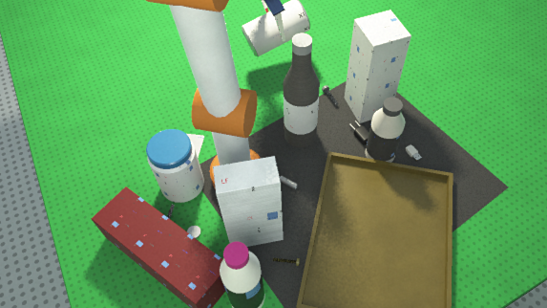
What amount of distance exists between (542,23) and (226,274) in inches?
35.88

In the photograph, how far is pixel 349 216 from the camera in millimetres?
754

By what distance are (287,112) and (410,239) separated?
0.287 metres

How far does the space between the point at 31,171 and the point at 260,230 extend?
1.476 m

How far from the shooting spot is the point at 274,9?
739mm

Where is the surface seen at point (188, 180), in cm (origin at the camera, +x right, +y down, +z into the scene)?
(-13.4, 4.1, 73.6)

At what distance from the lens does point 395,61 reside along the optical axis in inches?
29.69

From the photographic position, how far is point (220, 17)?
48.2 centimetres

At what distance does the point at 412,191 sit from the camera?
0.776 metres

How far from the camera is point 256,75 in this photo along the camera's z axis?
948mm

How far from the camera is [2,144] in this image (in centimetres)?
192.2

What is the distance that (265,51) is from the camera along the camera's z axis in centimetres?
87.5

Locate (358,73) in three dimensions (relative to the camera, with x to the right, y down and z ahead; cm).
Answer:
(14.9, -14.2, 79.6)

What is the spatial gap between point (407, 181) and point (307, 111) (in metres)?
0.212

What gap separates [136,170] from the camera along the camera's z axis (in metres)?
0.825

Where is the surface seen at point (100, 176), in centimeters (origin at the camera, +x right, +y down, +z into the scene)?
(-30.4, 3.9, 82.1)
